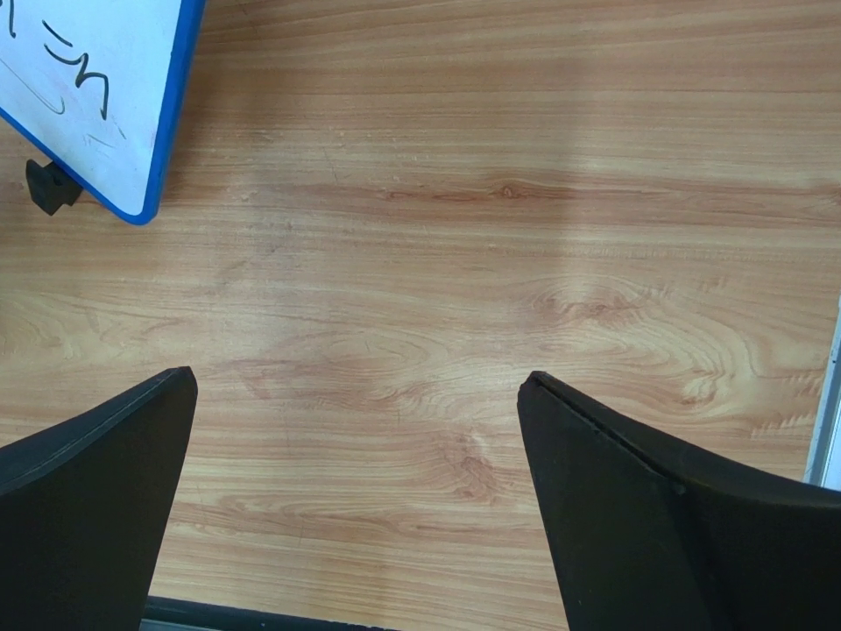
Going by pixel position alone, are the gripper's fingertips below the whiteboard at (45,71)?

yes

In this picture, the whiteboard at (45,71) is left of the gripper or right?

left

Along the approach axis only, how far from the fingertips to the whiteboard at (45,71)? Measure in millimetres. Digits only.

144

